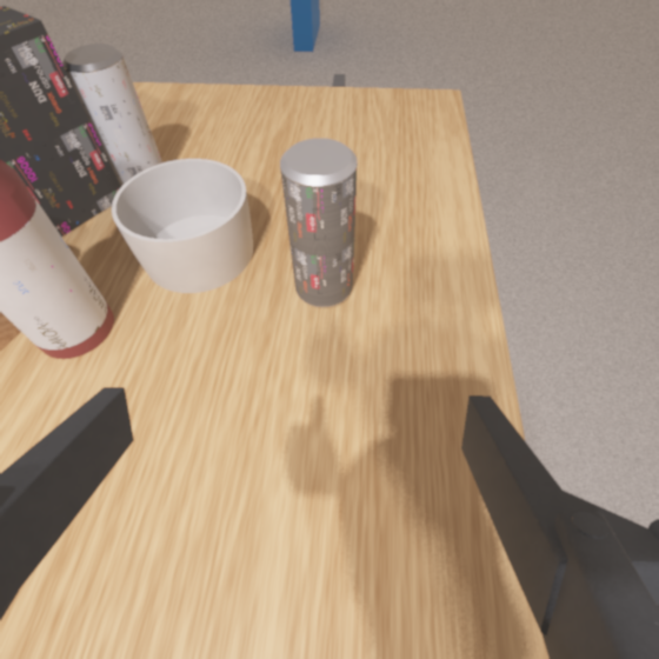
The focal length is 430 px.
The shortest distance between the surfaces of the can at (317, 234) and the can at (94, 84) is 0.22 meters.
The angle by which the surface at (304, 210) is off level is 90°.
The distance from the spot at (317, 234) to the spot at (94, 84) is 0.27 meters.
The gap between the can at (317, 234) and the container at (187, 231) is 0.05 meters.
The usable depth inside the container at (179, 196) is 0.06 meters.
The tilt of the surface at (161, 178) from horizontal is 88°.
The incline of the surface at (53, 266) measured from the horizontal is 90°.
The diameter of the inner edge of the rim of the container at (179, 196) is 0.11 meters.
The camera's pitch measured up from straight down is 36°.
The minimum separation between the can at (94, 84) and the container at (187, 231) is 0.06 meters.
